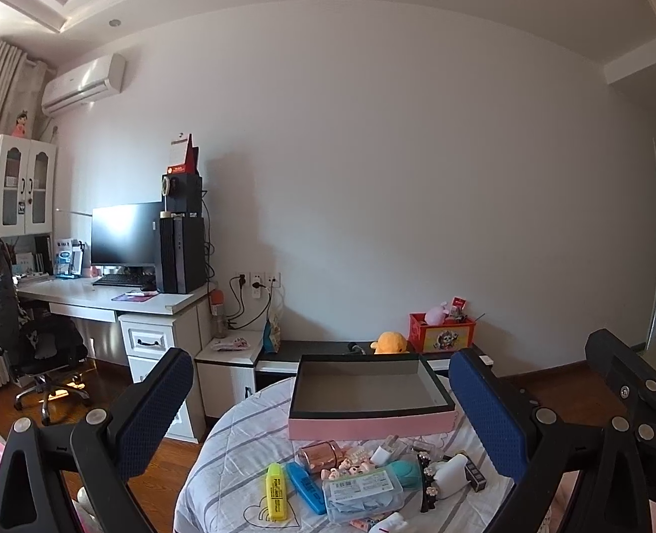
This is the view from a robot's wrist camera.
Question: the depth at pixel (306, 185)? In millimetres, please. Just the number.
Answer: 1627

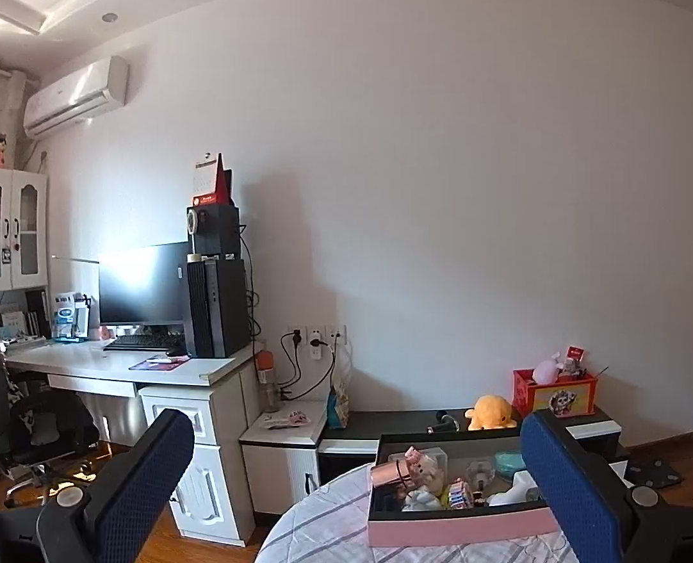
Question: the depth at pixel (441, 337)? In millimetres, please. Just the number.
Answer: 1621

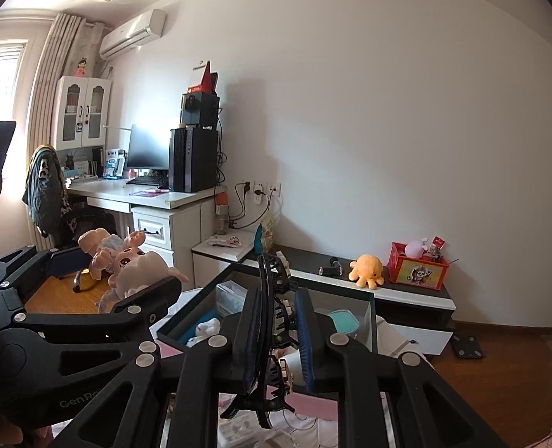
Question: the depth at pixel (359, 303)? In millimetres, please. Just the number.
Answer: 405

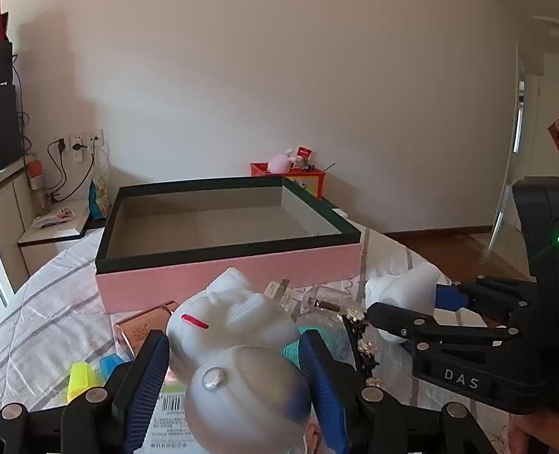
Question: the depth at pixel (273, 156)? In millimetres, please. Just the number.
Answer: 1573

